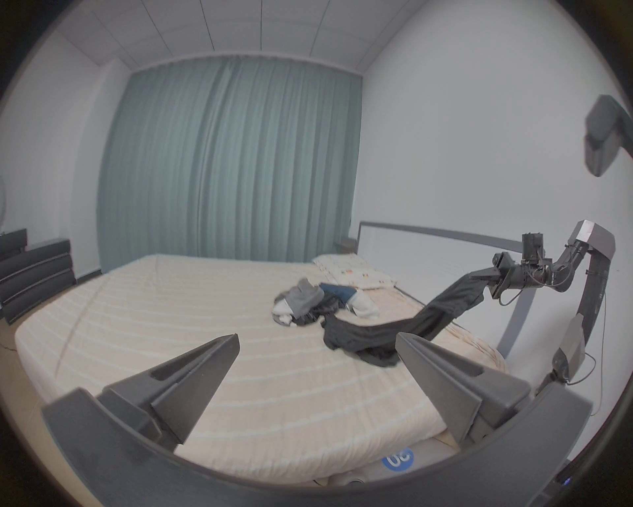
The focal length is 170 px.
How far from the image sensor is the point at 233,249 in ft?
5.729

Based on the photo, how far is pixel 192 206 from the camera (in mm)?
1539

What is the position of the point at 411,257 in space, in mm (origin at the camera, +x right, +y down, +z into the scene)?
(596, 29, 978)

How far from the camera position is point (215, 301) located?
0.723m

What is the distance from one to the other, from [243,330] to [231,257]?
4.542ft

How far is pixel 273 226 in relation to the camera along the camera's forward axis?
180.1 cm

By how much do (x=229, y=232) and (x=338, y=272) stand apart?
1.254 m

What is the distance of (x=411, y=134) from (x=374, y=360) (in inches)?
55.02

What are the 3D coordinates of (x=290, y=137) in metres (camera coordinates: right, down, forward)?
(-0.280, -1.264, 1.641)

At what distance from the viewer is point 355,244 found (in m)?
1.754

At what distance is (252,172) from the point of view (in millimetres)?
1635

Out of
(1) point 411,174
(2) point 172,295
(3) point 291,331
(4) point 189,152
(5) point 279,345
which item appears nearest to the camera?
(5) point 279,345

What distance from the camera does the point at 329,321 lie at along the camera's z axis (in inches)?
25.59

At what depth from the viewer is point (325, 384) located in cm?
38.8

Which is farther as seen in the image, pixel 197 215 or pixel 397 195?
pixel 197 215

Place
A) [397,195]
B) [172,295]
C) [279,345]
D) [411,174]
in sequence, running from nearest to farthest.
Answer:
[279,345]
[172,295]
[411,174]
[397,195]

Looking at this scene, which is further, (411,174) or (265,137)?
(265,137)

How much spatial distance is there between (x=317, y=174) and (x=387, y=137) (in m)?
0.829

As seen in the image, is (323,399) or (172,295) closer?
(323,399)

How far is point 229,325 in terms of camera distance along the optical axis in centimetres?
57.2

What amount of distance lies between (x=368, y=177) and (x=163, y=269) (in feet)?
6.405

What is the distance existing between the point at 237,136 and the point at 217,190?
24.46 inches

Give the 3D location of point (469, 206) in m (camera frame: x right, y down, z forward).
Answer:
(0.724, -0.219, 0.620)
